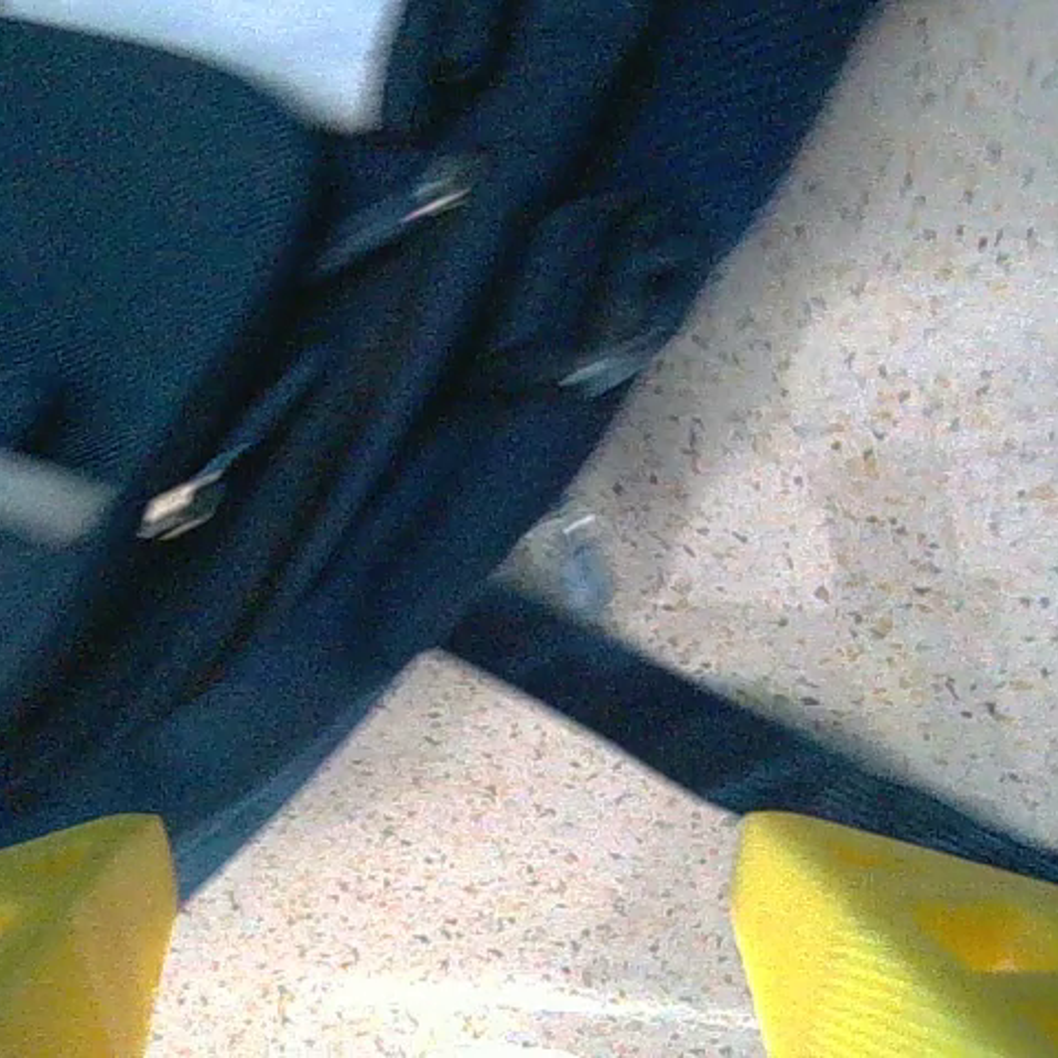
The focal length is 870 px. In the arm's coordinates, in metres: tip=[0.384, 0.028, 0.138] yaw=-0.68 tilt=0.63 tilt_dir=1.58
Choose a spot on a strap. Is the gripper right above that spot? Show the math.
Strap: at (699, 737)
Spot straight below the gripper: (671, 687)
Offset right in the image ≈ 0.006 m
Offset up in the image ≈ -0.011 m
Image right, in the arm's axes = (cos(yaw), sin(yaw)) = (cos(-0.68), sin(-0.68)) = (0.778, -0.629)
Image up, in the arm's axes = (-sin(yaw), cos(yaw)) = (0.629, 0.778)
Move = offset right × image right + offset up × image up = 0.006 × (0.778, -0.629) + (-0.011) × (0.629, 0.778) = (-0.002, -0.012) m
New position = tip + move = (0.384, 0.028) + (-0.002, -0.012) = (0.382, 0.016) m
Distance to move = √((-0.002)² + (-0.012)²) = 0.012 m
Lined up (within 0.02 m)? 0.012 < 0.02, so yes
